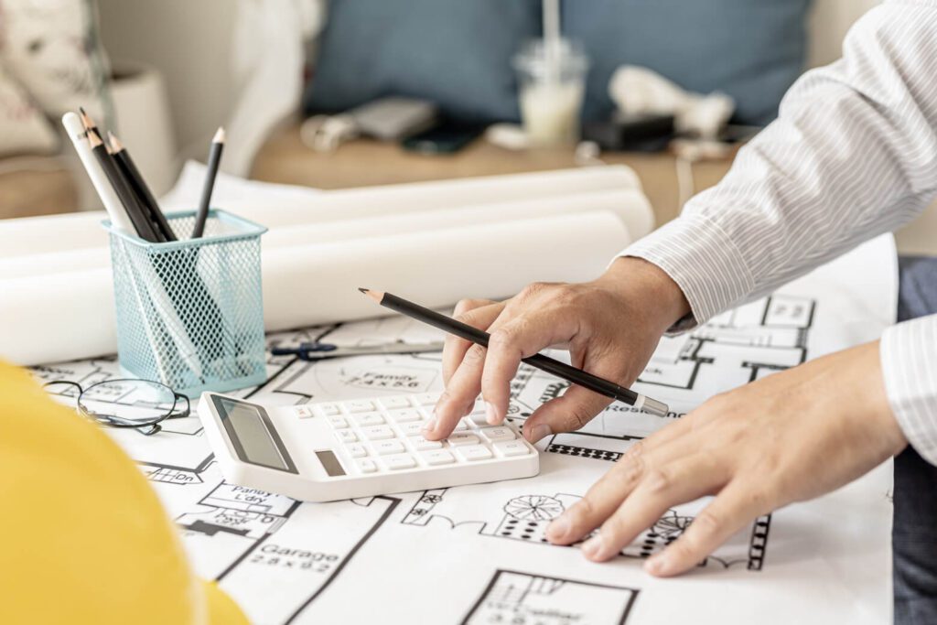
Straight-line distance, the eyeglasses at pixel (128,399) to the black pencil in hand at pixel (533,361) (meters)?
Estimated: 0.24 m.

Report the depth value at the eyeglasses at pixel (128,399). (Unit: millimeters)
Roughly 882 mm from the viewpoint.

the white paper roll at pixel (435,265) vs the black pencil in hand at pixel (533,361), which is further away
The white paper roll lies farther out.

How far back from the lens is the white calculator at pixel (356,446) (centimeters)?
I'd estimate 79 cm.

